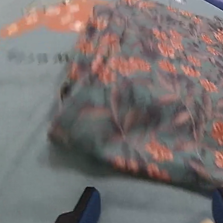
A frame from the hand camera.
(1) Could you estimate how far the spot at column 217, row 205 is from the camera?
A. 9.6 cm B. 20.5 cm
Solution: A
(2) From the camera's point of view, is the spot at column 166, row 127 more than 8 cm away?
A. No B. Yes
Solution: B
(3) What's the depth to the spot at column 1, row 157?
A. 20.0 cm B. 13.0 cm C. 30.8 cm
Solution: B
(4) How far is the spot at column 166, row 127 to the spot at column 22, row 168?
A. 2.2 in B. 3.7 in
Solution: B
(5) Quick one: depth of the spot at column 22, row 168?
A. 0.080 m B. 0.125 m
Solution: B
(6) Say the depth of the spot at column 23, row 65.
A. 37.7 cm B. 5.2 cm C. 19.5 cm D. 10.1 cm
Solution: C
